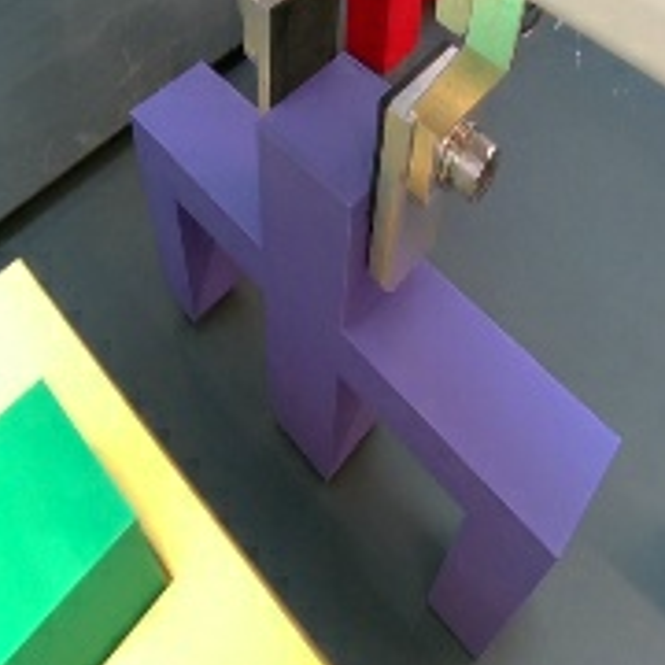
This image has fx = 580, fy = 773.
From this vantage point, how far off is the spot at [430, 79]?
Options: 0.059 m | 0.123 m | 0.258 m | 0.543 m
0.123 m
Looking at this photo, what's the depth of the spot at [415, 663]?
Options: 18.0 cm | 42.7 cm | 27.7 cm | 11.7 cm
18.0 cm
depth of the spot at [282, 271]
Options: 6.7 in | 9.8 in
6.7 in
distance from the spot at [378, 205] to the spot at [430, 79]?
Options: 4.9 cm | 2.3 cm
2.3 cm
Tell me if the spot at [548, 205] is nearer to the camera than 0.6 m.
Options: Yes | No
Yes
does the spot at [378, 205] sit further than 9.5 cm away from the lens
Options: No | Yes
Yes
